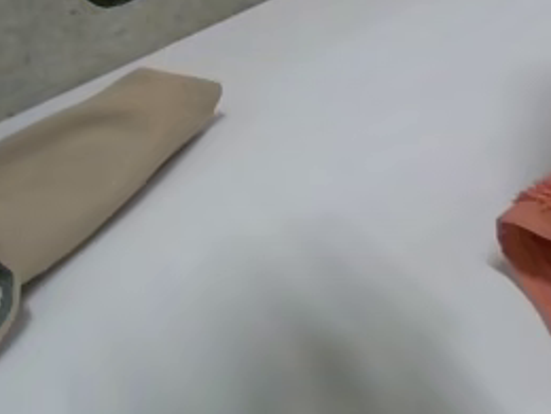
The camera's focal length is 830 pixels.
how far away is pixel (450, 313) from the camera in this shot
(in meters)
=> 0.246 meters
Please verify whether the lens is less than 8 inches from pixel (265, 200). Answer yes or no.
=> No
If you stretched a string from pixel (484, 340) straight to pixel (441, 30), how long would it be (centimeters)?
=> 25.8 centimeters
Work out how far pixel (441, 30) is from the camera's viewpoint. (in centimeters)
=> 44.8 centimeters
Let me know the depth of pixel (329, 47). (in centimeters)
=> 49.5 centimeters
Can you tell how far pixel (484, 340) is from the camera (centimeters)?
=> 23.1 centimeters
